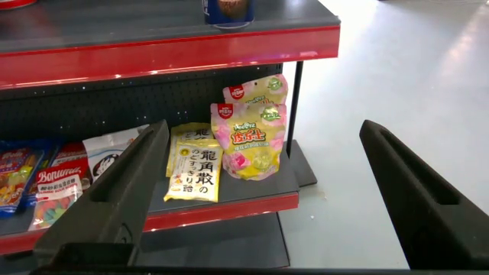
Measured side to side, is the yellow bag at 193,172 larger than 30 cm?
No
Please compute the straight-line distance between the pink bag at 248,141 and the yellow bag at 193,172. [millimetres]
About 172 mm
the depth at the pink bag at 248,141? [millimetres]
About 595 mm
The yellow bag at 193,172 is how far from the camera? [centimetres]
About 65.2 cm
